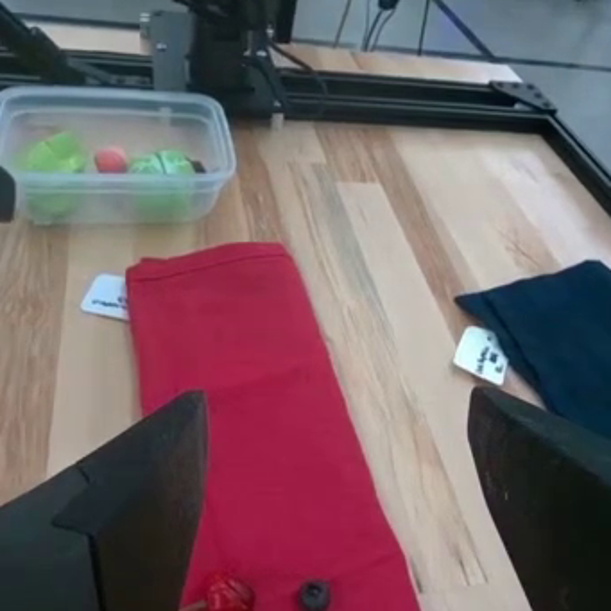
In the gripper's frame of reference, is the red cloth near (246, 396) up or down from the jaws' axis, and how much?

111 millimetres down

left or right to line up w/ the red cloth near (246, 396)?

left

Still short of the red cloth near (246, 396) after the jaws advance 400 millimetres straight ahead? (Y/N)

N

